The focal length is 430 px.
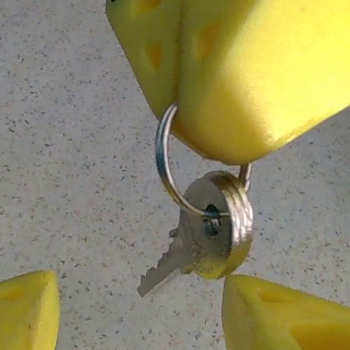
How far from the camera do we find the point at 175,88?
0.07 meters

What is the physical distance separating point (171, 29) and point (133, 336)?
0.846ft

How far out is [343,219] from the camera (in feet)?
1.40

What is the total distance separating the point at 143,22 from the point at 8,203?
26.1 centimetres

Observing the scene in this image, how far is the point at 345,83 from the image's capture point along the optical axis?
6.5 cm

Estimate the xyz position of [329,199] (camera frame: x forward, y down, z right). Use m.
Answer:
(0.436, 0.023, 0.151)

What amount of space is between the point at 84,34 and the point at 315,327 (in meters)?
0.42

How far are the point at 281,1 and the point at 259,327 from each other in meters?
0.05

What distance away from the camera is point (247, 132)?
0.216 feet

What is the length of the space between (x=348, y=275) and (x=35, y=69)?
0.34 m

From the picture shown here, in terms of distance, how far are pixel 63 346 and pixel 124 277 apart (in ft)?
0.20

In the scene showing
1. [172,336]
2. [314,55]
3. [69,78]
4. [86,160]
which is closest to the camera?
[314,55]

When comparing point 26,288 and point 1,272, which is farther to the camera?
point 1,272

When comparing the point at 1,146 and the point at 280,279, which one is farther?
the point at 280,279

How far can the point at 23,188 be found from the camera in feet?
1.03

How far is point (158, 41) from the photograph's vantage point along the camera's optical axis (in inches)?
2.78

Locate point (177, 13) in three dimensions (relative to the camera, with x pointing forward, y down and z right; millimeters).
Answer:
(67, -26, 0)

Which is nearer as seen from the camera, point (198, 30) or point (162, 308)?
point (198, 30)

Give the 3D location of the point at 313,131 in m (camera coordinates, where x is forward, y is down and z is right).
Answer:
(0.488, -0.050, 0.154)

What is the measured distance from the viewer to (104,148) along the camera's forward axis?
0.36 metres

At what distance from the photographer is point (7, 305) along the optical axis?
73 mm

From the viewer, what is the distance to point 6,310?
7.2 cm

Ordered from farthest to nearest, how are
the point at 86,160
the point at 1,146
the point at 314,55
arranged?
the point at 86,160 > the point at 1,146 > the point at 314,55
